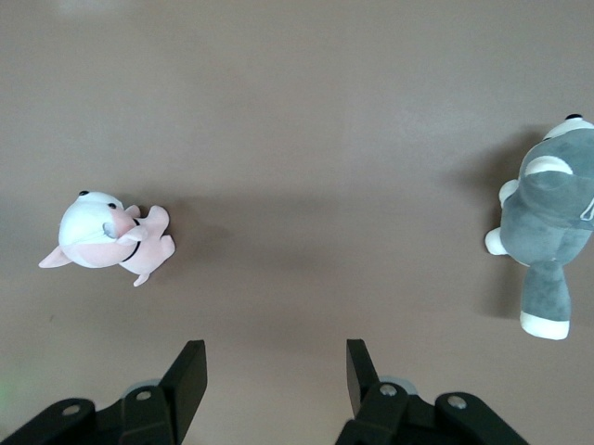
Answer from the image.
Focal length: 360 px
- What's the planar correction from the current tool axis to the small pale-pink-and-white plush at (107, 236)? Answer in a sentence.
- It needs 254 mm left and 3 mm up.
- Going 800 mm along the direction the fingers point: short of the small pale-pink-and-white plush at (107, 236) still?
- no
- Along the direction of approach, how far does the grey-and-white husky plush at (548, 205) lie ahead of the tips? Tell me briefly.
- Approximately 245 mm.
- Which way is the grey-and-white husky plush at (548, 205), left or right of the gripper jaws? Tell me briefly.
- Should be right.
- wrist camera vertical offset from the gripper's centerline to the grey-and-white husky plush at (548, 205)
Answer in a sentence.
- Move 53 mm up.
